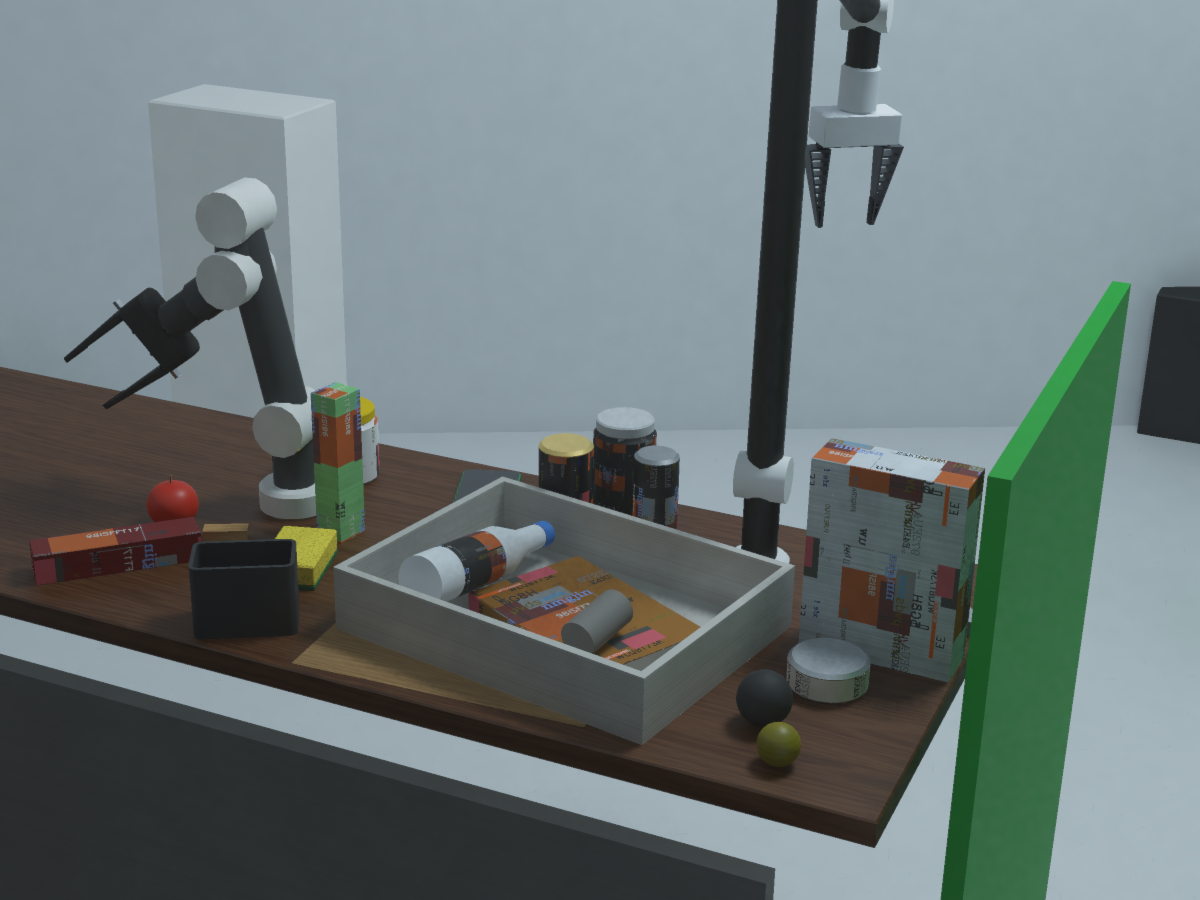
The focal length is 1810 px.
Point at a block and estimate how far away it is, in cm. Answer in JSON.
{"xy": [225, 532], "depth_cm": 216.8}
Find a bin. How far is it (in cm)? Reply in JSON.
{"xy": [244, 588], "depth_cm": 193.4}
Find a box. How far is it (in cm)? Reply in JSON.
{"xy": [891, 555], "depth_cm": 187.2}
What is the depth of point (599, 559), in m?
2.118
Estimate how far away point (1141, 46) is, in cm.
431.5
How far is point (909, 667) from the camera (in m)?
1.908
